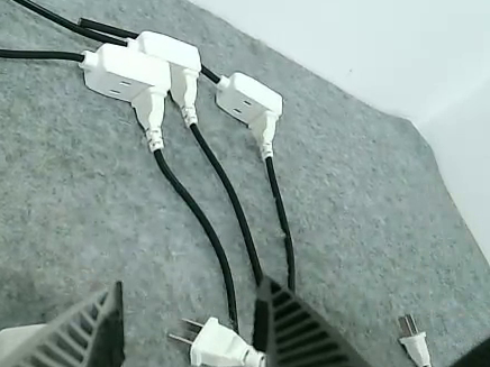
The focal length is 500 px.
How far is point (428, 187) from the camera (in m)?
0.646
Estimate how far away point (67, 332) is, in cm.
10.4
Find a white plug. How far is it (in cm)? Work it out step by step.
Position in the image: (243, 98)
Opposite edges: (240, 121), (275, 92)
Size in pixels = sqrt((275 - 240)**2 + (121 - 92)**2) = 45 px
Real size ~ 3.6 cm
Distance = focal length * real size / size in pixels = 500 * 3.6 / 45 = 40.0 cm
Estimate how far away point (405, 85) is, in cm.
67.5
